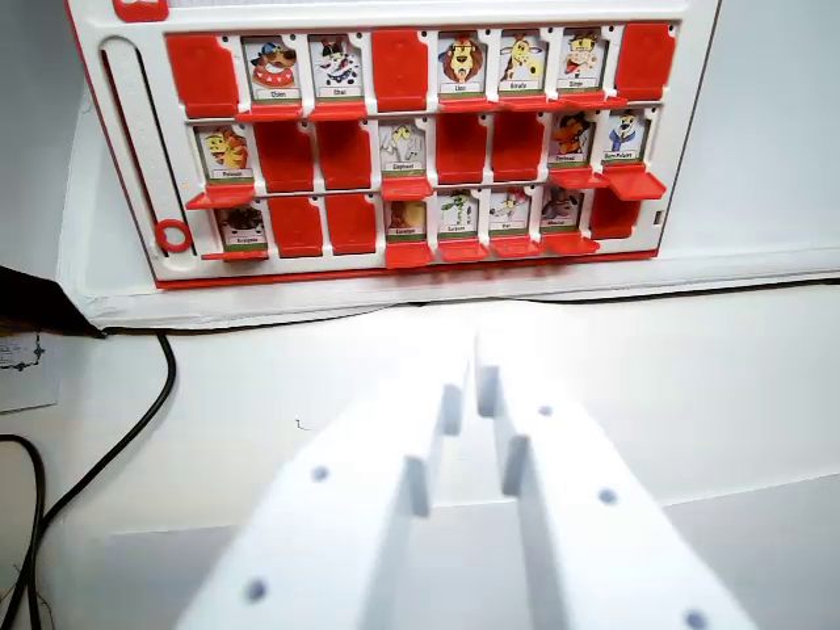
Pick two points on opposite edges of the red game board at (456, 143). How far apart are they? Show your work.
True span ≈ 31.4 cm
Endpoints: (110, 143), (683, 143)
Span in pixels = 683 − 110 = 573 px
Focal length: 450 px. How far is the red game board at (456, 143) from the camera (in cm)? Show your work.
Depth = focal length × true span ÷ span in pixels = 450 × 31.4 ÷ 573 = 24.7 cm
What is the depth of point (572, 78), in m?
0.25
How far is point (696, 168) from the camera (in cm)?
32.3
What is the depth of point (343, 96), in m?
0.24
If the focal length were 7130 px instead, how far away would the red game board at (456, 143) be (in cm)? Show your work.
Depth = focal length × true span ÷ span in pixels = 7130 × 31.4 ÷ 573 = 390.7 cm
